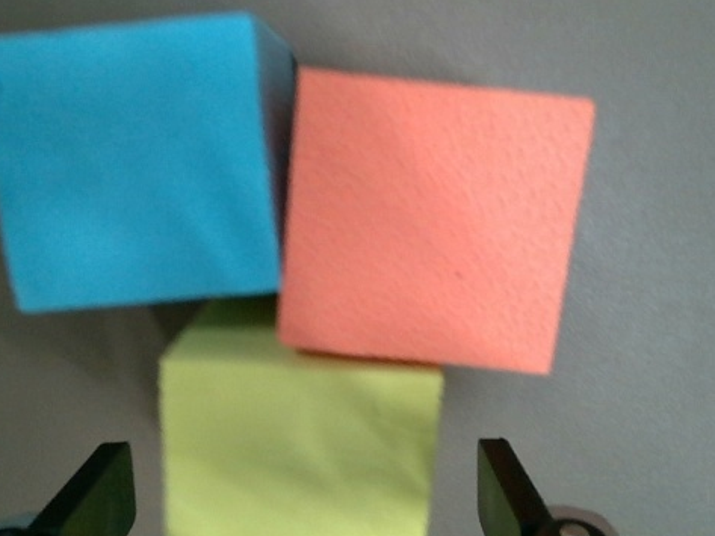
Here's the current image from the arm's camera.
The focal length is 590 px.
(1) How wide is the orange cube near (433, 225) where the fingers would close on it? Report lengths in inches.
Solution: ~2.3 inches
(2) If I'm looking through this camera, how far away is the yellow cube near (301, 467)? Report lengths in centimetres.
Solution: ~13.6 centimetres
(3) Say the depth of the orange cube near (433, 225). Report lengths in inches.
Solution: ~4.7 inches
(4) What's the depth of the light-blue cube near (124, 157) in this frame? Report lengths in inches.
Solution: ~4.7 inches
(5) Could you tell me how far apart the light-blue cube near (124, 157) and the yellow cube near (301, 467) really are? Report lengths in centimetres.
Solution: ~8.0 centimetres
